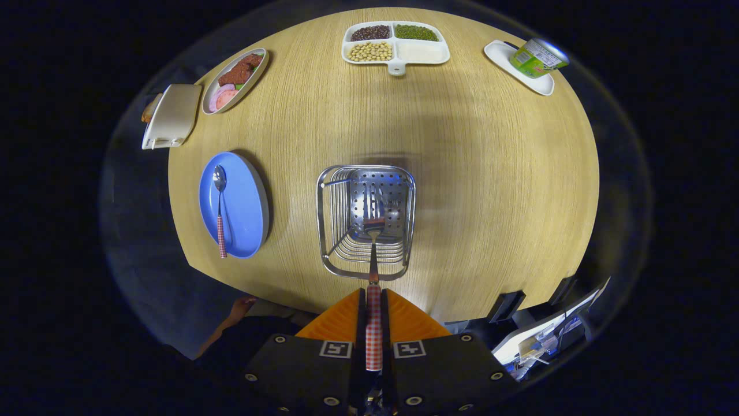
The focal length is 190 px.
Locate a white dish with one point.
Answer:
(541, 84)

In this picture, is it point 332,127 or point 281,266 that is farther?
point 281,266

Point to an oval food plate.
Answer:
[234,81]

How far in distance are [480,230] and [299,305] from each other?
389mm

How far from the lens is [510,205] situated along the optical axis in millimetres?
208

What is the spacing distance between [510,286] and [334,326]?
0.31 m

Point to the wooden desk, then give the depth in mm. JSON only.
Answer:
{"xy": [491, 173], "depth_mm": 203}

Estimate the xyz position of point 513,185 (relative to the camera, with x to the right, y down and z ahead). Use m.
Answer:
(0.185, -0.045, 0.200)

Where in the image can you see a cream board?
[172, 115]

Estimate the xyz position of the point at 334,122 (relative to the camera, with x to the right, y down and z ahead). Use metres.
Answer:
(-0.053, -0.142, 0.220)

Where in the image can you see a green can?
[538, 58]

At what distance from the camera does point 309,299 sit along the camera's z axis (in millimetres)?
333

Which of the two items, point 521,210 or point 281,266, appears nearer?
point 521,210

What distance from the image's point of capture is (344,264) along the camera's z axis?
0.923 ft

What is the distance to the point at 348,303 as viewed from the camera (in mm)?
117

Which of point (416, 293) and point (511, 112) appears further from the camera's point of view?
point (416, 293)

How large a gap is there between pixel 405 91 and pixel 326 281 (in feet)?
1.16

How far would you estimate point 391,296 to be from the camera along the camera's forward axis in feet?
0.41

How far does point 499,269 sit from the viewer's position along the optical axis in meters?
0.24

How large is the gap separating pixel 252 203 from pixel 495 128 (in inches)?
15.38

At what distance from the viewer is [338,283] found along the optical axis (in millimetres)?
299

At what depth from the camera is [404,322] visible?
0.09m
